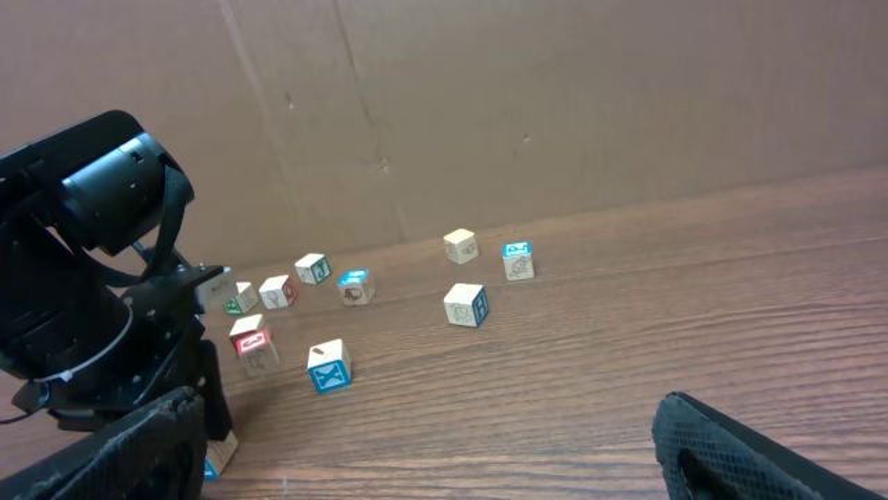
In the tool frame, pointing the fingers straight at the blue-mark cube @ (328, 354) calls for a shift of 101 mm to the left and 179 mm down.
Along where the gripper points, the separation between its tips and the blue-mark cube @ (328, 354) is 250 mm.
